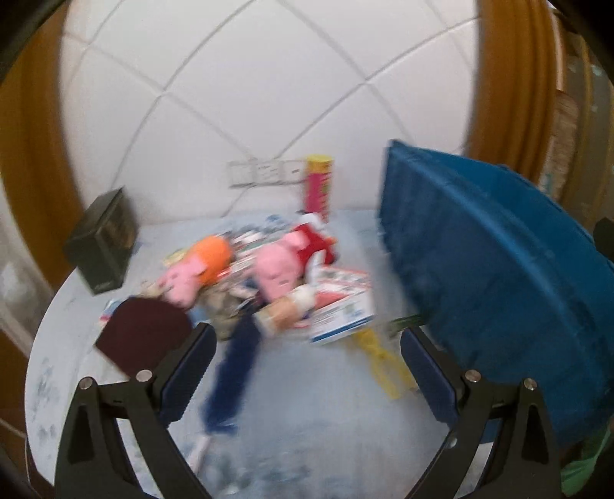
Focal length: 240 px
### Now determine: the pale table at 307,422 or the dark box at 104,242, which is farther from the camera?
the dark box

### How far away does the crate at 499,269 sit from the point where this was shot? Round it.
~19 cm

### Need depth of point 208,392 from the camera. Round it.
~32 cm

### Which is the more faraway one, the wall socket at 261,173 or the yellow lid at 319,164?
the wall socket

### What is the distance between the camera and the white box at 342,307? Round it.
~41 cm

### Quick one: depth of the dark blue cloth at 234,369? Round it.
~36 cm

